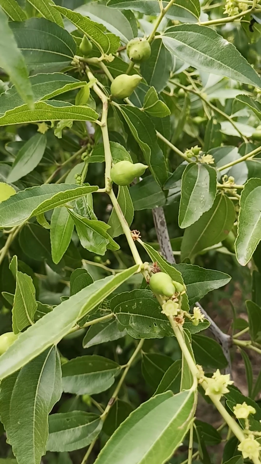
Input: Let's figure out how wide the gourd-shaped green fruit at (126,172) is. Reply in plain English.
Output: I'd put it at 8 millimeters.
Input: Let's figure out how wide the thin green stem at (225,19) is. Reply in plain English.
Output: I'd put it at 2 millimeters.
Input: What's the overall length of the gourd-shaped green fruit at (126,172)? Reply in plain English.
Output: It's about 13 millimeters long.
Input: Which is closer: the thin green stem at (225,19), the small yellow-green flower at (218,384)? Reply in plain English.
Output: Closer: the small yellow-green flower
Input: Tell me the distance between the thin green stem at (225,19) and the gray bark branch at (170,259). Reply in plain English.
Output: About 111 millimeters.
